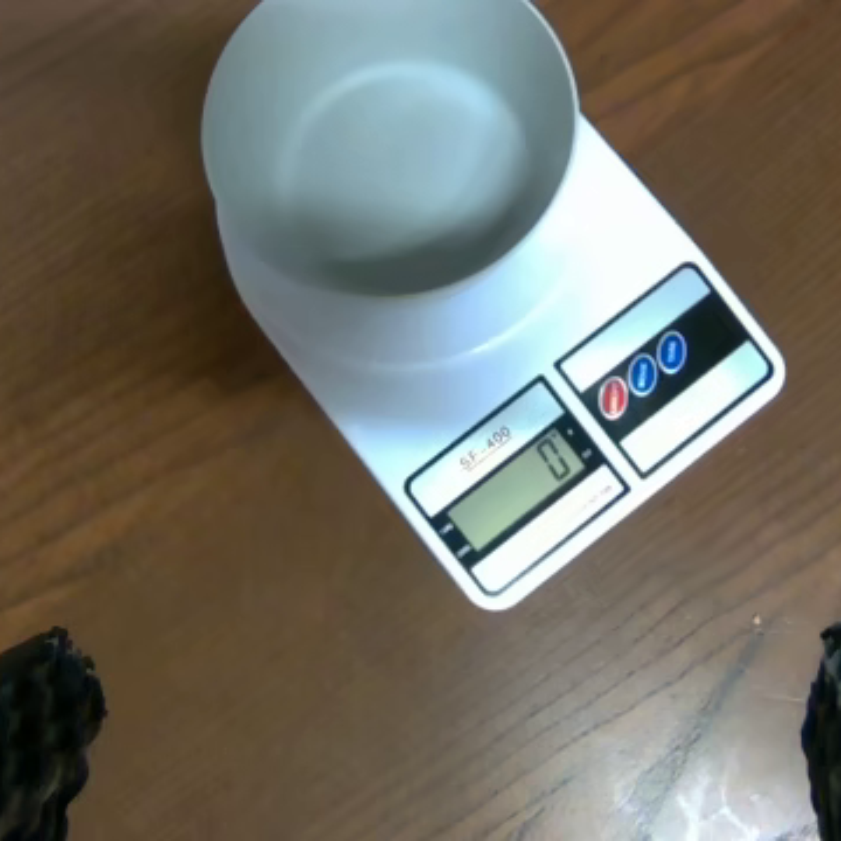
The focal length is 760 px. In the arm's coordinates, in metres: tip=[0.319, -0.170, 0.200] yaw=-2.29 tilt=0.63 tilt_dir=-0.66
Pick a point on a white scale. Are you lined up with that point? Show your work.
White scale: at (641, 433)
Spot straight below the gripper: (473, 601)
Offset right in the image ≈ 0.063 m
Offset up in the image ≈ 0.063 m
Image right, in the arm's axes = (cos(yaw), sin(yaw)) = (cos(-2.29), sin(-2.29)) = (-0.659, -0.752)
Image up, in the arm's axes = (-sin(yaw), cos(yaw)) = (0.752, -0.659)
Move = offset right · image right + offset up · image up = 0.063 · (-0.659, -0.752) + 0.063 · (0.752, -0.659) = (0.006, -0.089) m
Goal = tip + move = (0.319, -0.170) + (0.006, -0.089) = (0.325, -0.259) m
Distance to move = √(0.006² + (-0.089)²) = 0.089 m
Lined up (within 0.02 m)? 0.089 ≥ 0.02, so no
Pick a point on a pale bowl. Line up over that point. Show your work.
Pale bowl: at (384, 171)
Spot straight below the gripper: (473, 601)
Offset right in the image ≈ -0.034 m
Offset up in the image ≈ 0.156 m
Image right, in the arm's axes = (cos(yaw), sin(yaw)) = (cos(-2.29), sin(-2.29)) = (-0.659, -0.752)
Image up, in the arm's axes = (-sin(yaw), cos(yaw)) = (0.752, -0.659)
Move = offset right · image right + offset up · image up = -0.034 · (-0.659, -0.752) + 0.156 · (0.752, -0.659) = (0.140, -0.077) m
Goal = tip + move = (0.319, -0.170) + (0.140, -0.077) = (0.459, -0.247) m
Distance to move = √(0.140² + (-0.077)²) = 0.160 m
Lined up before moving (within 0.02 m)? 0.160 ≥ 0.02, so no
